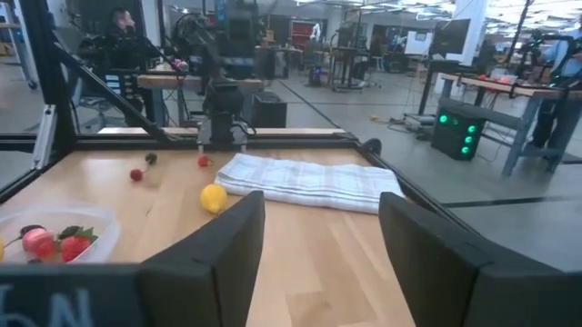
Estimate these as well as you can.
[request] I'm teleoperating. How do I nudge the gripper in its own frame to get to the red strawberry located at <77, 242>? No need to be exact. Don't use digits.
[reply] Two hundred sixty millimetres left; one hundred fifty-four millimetres down; one hundred ninety-one millimetres forward
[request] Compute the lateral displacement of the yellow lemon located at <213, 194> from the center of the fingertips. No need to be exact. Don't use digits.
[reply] One hundred thirty-three millimetres left
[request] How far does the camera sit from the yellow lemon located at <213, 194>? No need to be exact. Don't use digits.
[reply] Four hundred seventy-three millimetres
